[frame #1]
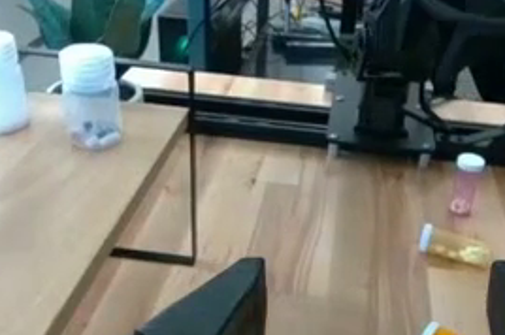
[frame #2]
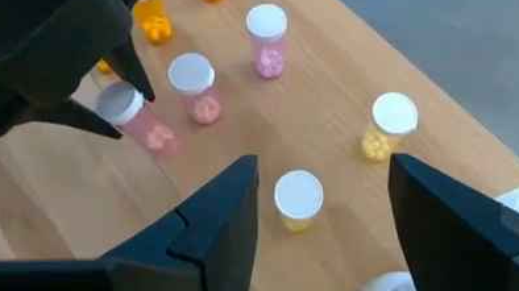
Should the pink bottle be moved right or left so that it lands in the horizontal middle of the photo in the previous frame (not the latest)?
Left
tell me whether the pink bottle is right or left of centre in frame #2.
Left
